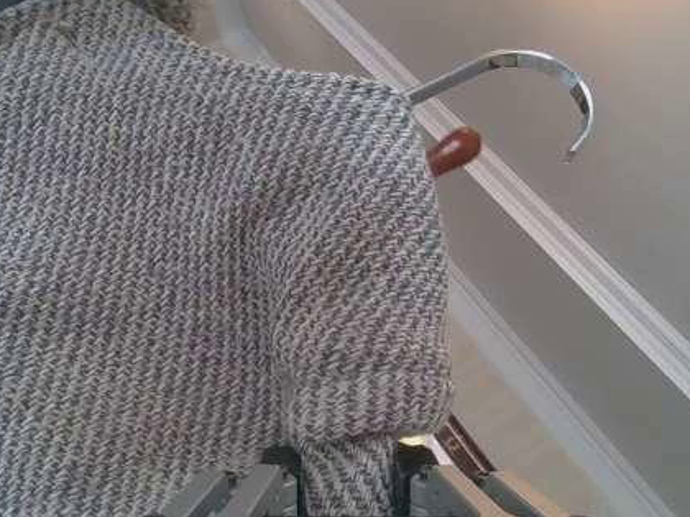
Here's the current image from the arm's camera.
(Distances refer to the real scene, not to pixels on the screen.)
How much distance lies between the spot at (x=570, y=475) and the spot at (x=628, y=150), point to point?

about 1.91 meters

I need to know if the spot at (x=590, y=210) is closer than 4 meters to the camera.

yes

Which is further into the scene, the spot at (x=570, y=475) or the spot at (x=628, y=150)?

the spot at (x=570, y=475)

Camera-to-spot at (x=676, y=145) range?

about 2.25 meters

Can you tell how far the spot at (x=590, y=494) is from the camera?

about 3.43 meters

